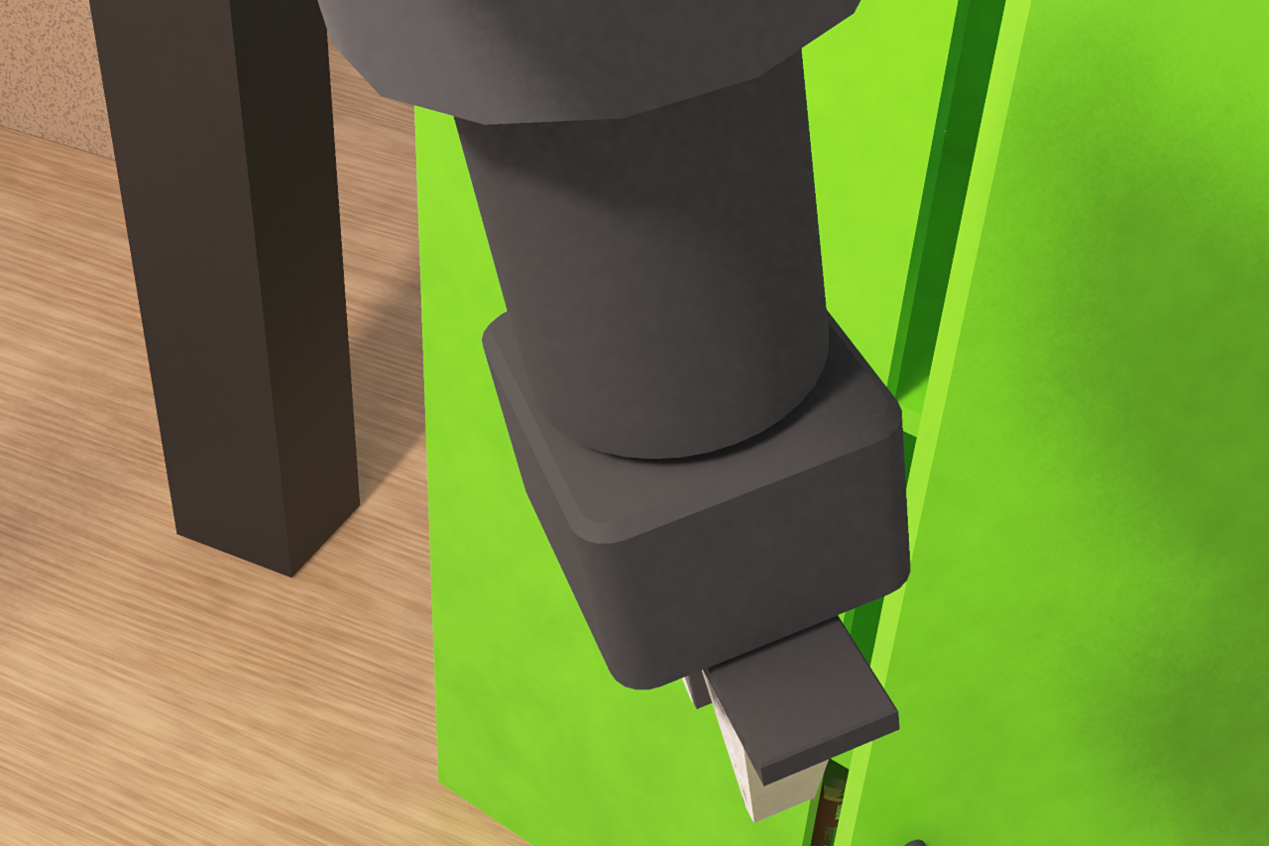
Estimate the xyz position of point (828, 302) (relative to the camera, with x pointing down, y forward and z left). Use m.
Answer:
(-0.066, 0.874, -0.106)

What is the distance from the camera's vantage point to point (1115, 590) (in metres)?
0.594

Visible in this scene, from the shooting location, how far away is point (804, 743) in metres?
0.252

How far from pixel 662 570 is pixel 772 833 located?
3.074 ft

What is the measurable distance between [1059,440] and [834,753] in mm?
308

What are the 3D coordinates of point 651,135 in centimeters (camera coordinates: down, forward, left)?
(-3.6, 20.1, -0.2)

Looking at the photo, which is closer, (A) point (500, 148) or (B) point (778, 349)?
(A) point (500, 148)

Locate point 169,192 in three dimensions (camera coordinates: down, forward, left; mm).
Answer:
(-197, 1367, 397)

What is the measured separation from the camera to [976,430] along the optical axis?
1.729 ft

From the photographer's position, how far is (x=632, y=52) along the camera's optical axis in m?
0.179

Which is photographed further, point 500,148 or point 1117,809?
point 1117,809

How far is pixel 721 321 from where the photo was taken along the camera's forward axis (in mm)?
224

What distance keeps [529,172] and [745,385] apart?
48mm

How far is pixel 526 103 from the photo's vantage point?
185 millimetres

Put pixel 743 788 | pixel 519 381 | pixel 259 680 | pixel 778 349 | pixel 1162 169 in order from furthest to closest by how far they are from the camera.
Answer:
pixel 259 680 > pixel 1162 169 > pixel 743 788 > pixel 519 381 > pixel 778 349

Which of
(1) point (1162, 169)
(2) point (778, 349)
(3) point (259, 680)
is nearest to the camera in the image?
(2) point (778, 349)

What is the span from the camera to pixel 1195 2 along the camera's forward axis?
0.445 m

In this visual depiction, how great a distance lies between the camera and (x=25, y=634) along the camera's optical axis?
4.987ft

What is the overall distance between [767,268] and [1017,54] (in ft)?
0.821

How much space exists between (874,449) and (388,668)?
4.311 feet

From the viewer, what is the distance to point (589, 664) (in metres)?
1.177

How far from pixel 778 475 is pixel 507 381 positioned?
0.051 m

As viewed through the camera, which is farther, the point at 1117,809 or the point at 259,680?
the point at 259,680
